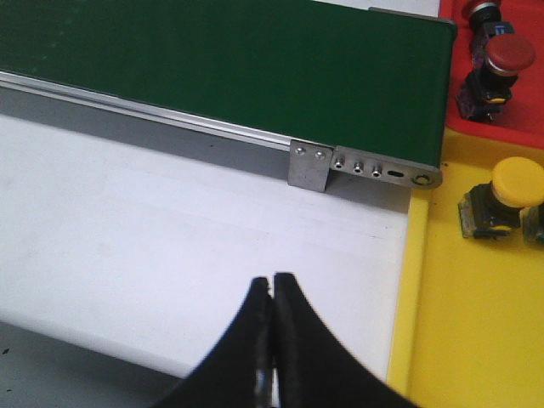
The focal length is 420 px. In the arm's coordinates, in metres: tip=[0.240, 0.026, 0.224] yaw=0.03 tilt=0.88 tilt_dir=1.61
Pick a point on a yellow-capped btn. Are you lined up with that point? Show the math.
Yellow-capped btn: pixel (490, 208)
Spot straight below the gripper: (284, 385)
Gap right in the picture ≈ 0.156 m
Gap up in the picture ≈ 0.113 m
Picture right, in the arm's axes = (cos(yaw), sin(yaw)) = (cos(0.03), sin(0.03)) = (1.000, 0.030)
Picture up, in the arm's axes = (-sin(yaw), cos(yaw)) = (-0.030, 1.000)
Move = gap right * picture right + gap up * picture up = 0.156 * (1.000, 0.030) + 0.113 * (-0.030, 1.000) = (0.153, 0.118) m
New position = tip + move = (0.240, 0.026) + (0.153, 0.118) = (0.393, 0.144) m
Length of the move = sqrt(0.153^2 + 0.118^2) = 0.193 m
Lined up (within 0.02 m)? 0.193 >= 0.02, so no
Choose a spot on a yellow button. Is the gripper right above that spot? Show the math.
Yellow button: pixel (518, 176)
Spot straight below the gripper: (284, 385)
Gap right in the picture ≈ 0.164 m
Gap up in the picture ≈ 0.120 m
Picture right, in the arm's axes = (cos(yaw), sin(yaw)) = (cos(0.03), sin(0.03)) = (1.000, 0.030)
Picture up, in the arm's axes = (-sin(yaw), cos(yaw)) = (-0.030, 1.000)
Move = gap right * picture right + gap up * picture up = 0.164 * (1.000, 0.030) + 0.120 * (-0.030, 1.000) = (0.160, 0.125) m
New position = tip + move = (0.240, 0.026) + (0.160, 0.125) = (0.400, 0.151) m
Length of the move = sqrt(0.160^2 + 0.125^2) = 0.203 m
Lined up (within 0.02 m)? 0.203 >= 0.02, so no
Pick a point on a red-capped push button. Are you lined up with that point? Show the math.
Red-capped push button: pixel (511, 54)
Spot straight below the gripper: (284, 385)
Gap right in the picture ≈ 0.191 m
Gap up in the picture ≈ 0.232 m
Picture right, in the arm's axes = (cos(yaw), sin(yaw)) = (cos(0.03), sin(0.03)) = (1.000, 0.030)
Picture up, in the arm's axes = (-sin(yaw), cos(yaw)) = (-0.030, 1.000)
Move = gap right * picture right + gap up * picture up = 0.191 * (1.000, 0.030) + 0.232 * (-0.030, 1.000) = (0.184, 0.238) m
New position = tip + move = (0.240, 0.026) + (0.184, 0.238) = (0.424, 0.264) m
Length of the move = sqrt(0.184^2 + 0.238^2) = 0.301 m
Lined up (within 0.02 m)? 0.301 >= 0.02, so no
